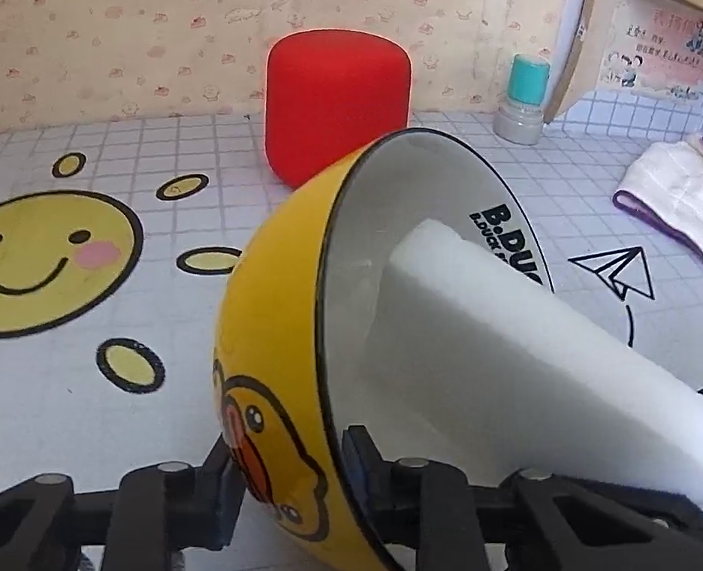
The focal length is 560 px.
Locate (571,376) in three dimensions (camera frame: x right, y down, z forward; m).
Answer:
(0.049, 0.019, 0.115)

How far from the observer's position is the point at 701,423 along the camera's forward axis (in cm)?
10.6

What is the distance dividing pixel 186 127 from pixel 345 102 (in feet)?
0.49

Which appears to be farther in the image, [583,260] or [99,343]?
[583,260]

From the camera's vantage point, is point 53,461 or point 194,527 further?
point 53,461

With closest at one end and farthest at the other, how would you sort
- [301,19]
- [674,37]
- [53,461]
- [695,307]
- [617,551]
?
[617,551]
[53,461]
[695,307]
[301,19]
[674,37]

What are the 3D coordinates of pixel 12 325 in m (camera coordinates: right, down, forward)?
(-0.143, 0.016, 0.205)

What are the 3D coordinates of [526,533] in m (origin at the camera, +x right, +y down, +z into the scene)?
(0.029, 0.039, 0.081)

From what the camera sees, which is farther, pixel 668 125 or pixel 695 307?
pixel 668 125

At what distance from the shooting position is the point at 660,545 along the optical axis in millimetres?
67

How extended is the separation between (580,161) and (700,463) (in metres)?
0.32

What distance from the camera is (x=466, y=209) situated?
0.525ft

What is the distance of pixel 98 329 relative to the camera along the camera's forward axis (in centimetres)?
21.1

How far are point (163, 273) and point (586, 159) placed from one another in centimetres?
31.4

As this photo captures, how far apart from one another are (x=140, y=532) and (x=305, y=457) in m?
0.03

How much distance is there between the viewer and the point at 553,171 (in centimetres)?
36.3

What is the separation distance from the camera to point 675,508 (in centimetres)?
10.3

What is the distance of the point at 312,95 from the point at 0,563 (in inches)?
9.60

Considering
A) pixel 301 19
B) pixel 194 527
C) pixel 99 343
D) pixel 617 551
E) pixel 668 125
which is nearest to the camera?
pixel 617 551

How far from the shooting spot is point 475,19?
0.37m

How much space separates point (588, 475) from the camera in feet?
0.39

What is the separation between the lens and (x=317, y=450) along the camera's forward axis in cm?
9.1

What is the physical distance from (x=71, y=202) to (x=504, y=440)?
255mm
